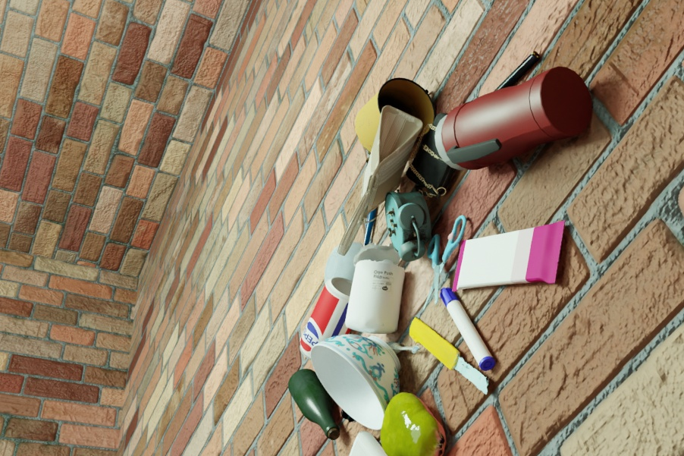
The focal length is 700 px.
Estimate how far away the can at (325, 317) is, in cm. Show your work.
Edge pixels: (345, 278), (307, 358)
Real size ≈ 14.5 cm
Size in the image = √((345 − 307)² + (358 − 278)²) = 89 px
Distance = focal length × real size ÷ size in the image = 700 × 14.5 ÷ 89 = 114.0 cm
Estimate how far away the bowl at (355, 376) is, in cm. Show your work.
Edge pixels: (369, 337), (369, 429)
Real size ≈ 12.7 cm
Size in the image = 429 − 337 = 92 px
Distance = focal length × real size ÷ size in the image = 700 × 12.7 ÷ 92 = 96.6 cm
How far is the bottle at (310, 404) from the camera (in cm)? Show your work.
Edge pixels: (294, 372), (337, 438)
Real size ≈ 12.6 cm
Size in the image = √((337 − 294)² + (438 − 372)²) = 79 px
Distance = focal length × real size ÷ size in the image = 700 × 12.6 ÷ 79 = 111.6 cm
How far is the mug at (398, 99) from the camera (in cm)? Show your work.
Edge pixels: (354, 126), (431, 99)
Real size ≈ 12.9 cm
Size in the image = √((431 − 354)² + (126 − 99)²) = 82 px
Distance = focal length × real size ÷ size in the image = 700 × 12.9 ÷ 82 = 110.1 cm
